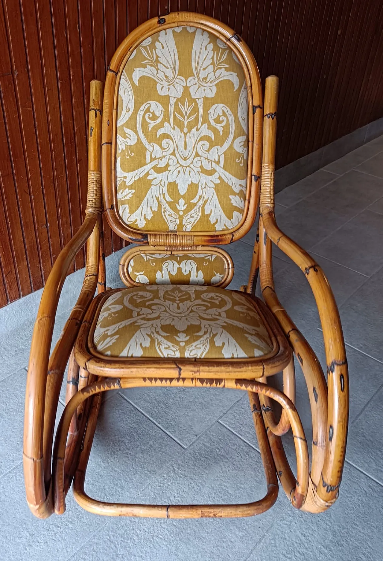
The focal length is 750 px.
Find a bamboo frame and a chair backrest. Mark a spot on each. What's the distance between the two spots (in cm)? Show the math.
Bamboo frame: pixel (185, 374), depth: about 167.5 cm
Chair backrest: pixel (181, 135), depth: about 197.2 cm
Gap across the image: about 59.4 cm
Depth gap = 197.2 - 167.5 = 29.7 cm
Distance = sqrt(gap across the image^2 + depth gap^2) = sqrt(59.4^2 + 29.7^2) = 66.4 cm
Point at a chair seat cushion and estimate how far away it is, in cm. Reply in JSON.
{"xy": [180, 323], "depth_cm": 175.8}
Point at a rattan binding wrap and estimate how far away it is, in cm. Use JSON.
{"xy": [94, 192], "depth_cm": 196.1}
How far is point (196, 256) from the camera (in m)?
2.06
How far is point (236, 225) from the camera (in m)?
2.04
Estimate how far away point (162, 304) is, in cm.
184.4
